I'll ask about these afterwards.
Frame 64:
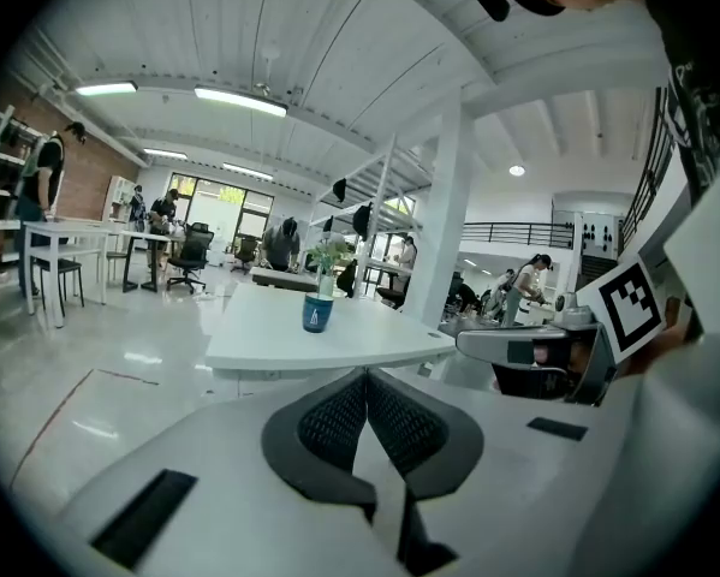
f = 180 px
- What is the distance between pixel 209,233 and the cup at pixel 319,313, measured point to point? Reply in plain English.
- distance from pixel 209,233 to the cup at pixel 319,313 is roughly 3.83 m
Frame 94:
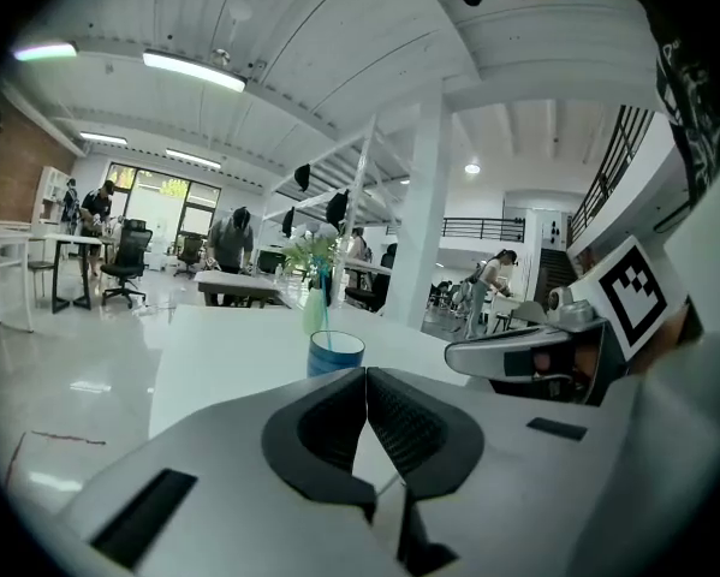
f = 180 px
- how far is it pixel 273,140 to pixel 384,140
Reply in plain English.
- A string stretched from pixel 273,140 to pixel 384,140 would measure 3.10 m.
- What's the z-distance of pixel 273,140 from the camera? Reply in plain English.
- Seen from the camera, pixel 273,140 lies at a depth of 2.80 m.
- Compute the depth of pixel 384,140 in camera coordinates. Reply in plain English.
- Measured from the camera, pixel 384,140 is 1.14 m away.
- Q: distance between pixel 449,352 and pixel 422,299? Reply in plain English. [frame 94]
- Pixel 422,299 lies at a distance from pixel 449,352 of about 1.27 m.
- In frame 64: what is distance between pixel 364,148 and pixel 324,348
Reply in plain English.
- The distance separating pixel 364,148 and pixel 324,348 is roughly 3.27 m.
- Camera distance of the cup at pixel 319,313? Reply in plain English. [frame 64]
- The distance between the lens and the cup at pixel 319,313 is 0.47 m.
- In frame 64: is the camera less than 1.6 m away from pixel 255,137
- nope
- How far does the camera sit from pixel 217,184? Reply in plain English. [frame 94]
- Pixel 217,184 appears at a camera distance of 4.11 m.
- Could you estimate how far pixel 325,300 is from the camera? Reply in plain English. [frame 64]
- Pixel 325,300 lies at roughly 0.48 m from the camera.
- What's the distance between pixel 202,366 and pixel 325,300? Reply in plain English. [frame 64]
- The actual distance between pixel 202,366 and pixel 325,300 is close to 1.55 m.
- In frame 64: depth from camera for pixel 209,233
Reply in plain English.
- The distance between the lens and pixel 209,233 is 2.85 m.
